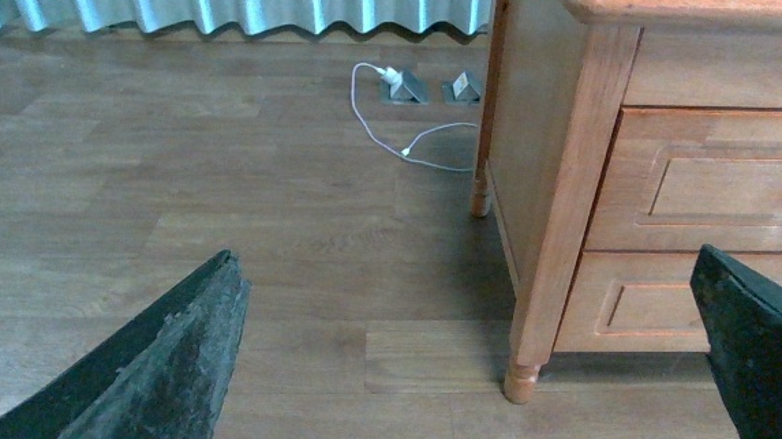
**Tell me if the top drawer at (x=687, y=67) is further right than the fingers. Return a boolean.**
True

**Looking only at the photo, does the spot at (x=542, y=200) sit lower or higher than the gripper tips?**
Higher.

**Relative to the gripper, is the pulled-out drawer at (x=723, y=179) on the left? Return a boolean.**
False

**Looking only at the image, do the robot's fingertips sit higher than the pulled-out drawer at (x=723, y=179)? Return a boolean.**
False.

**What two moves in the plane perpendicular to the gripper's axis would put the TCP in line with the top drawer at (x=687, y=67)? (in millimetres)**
196 mm to the right / 69 mm down.

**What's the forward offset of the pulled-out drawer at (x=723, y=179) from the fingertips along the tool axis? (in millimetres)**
313 mm.

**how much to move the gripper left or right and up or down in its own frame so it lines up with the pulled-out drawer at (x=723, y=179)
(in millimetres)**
259 mm to the right / 172 mm down.

